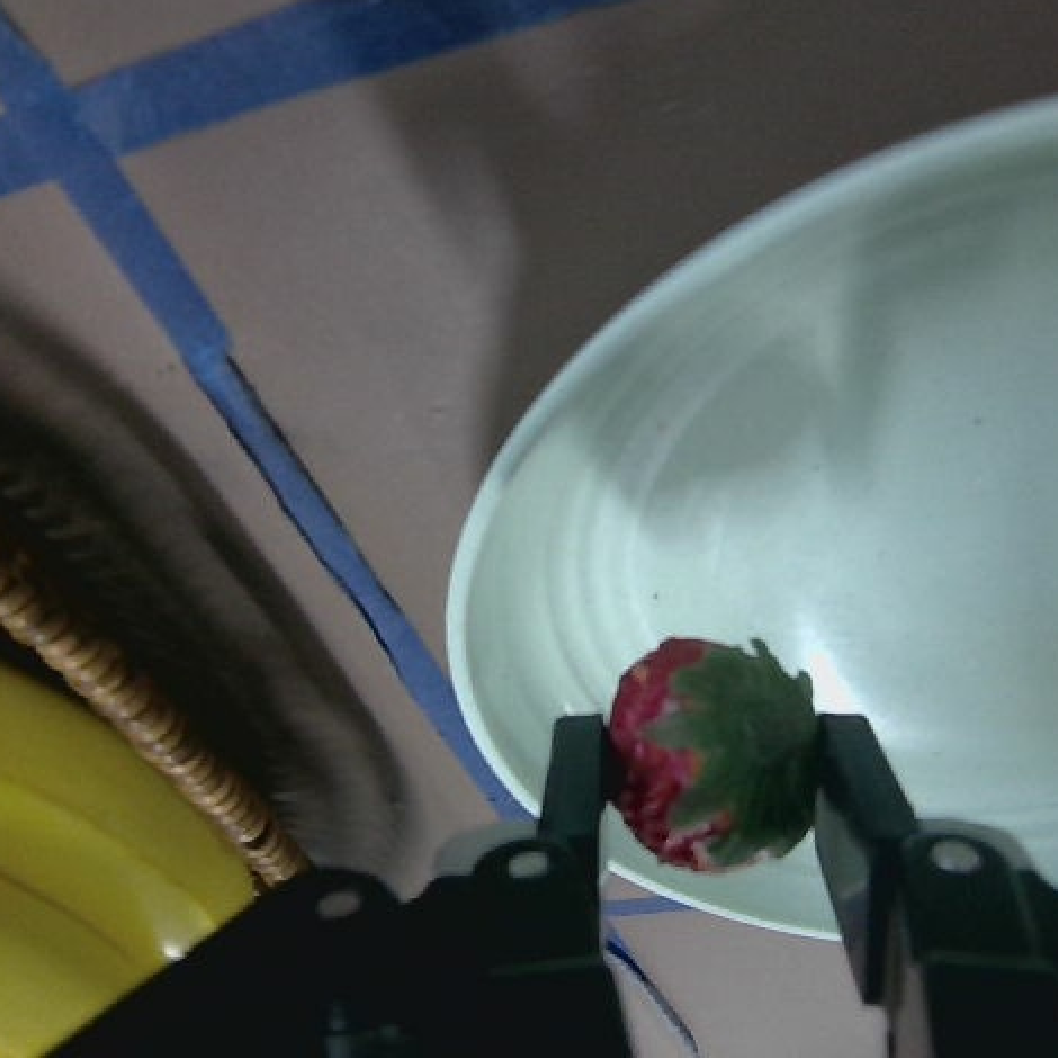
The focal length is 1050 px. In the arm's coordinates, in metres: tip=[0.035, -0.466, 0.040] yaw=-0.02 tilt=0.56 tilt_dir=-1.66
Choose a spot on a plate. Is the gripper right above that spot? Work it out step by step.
Plate: pixel (973, 433)
Spot straight below the gripper: (714, 591)
Gap right in the picture ≈ 0.037 m
Gap up in the picture ≈ 0.037 m
Picture right, in the arm's axes = (cos(yaw), sin(yaw)) = (cos(-0.02), sin(-0.02)) = (1.000, -0.020)
Picture up, in the arm's axes = (-sin(yaw), cos(yaw)) = (0.020, 1.000)
Move = gap right * picture right + gap up * picture up = 0.037 * (1.000, -0.020) + 0.037 * (0.020, 1.000) = (0.038, 0.036) m
New position = tip + move = (0.035, -0.466) + (0.038, 0.036) = (0.073, -0.430) m
Distance to move = sqrt(0.038^2 + 0.036^2) = 0.052 m
Lined up (within 0.02 m)? 0.052 >= 0.02, so no
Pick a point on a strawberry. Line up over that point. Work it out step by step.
Strawberry: pixel (714, 725)
Spot straight below the gripper: (714, 591)
Gap right in the picture ≈ -0.001 m
Gap up in the picture ≈ 0.025 m (as if seen from straight overhead; perspective puts the point's pixel below the landing spot)
Picture right, in the arm's axes = (cos(yaw), sin(yaw)) = (cos(-0.02), sin(-0.02)) = (1.000, -0.020)
Picture up, in the arm's axes = (-sin(yaw), cos(yaw)) = (0.020, 1.000)
Move = gap right * picture right + gap up * picture up = -0.001 * (1.000, -0.020) + 0.025 * (0.020, 1.000) = (-0.001, 0.025) m
New position = tip + move = (0.035, -0.466) + (-0.001, 0.025) = (0.034, -0.441) m
Distance to move = sqrt((-0.001)^2 + 0.025^2) = 0.025 m
Already lined up (within 0.02 m)? 0.025 >= 0.02, so no
